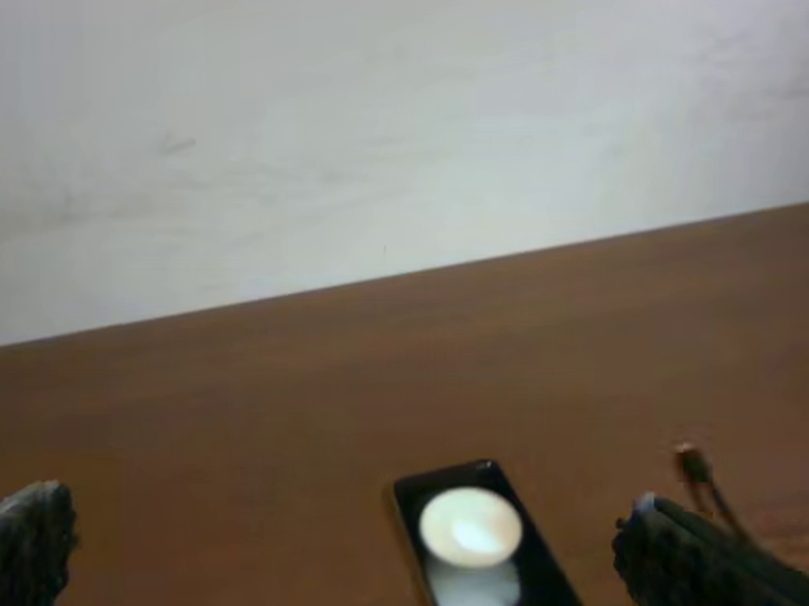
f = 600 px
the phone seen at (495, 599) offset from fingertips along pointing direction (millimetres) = 139
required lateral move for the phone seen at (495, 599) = right
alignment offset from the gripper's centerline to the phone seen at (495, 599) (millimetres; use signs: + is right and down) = (70, 193)
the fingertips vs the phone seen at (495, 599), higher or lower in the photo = higher
